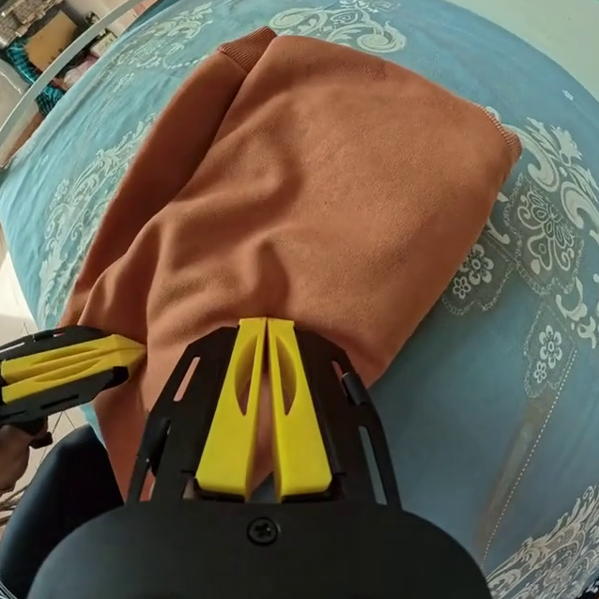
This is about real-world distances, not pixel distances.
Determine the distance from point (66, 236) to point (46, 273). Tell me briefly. About 3.3 inches, straight-line.
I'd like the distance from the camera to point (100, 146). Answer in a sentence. I'd estimate 15.6 inches.
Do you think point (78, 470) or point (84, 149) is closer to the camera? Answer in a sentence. Point (78, 470) is nearer the lens.
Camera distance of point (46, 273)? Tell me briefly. About 13.9 inches.
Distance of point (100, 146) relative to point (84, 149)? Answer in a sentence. The distance is about 2.5 inches.
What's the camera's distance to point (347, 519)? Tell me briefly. 1.7 inches.
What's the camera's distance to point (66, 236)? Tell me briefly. Looks like 14.2 inches.
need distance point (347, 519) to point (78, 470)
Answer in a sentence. It's about 17.3 inches.
